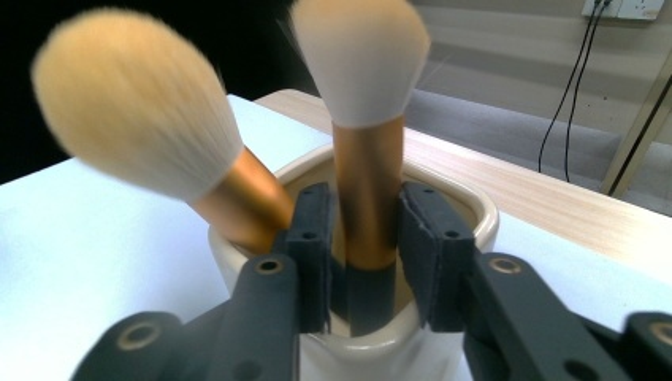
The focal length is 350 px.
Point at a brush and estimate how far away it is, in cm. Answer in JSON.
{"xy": [129, 88], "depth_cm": 8.1}
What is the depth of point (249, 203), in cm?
10.8
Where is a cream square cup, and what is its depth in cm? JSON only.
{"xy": [404, 353], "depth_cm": 7.7}
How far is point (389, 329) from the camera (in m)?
0.07
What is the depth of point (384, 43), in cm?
7.3
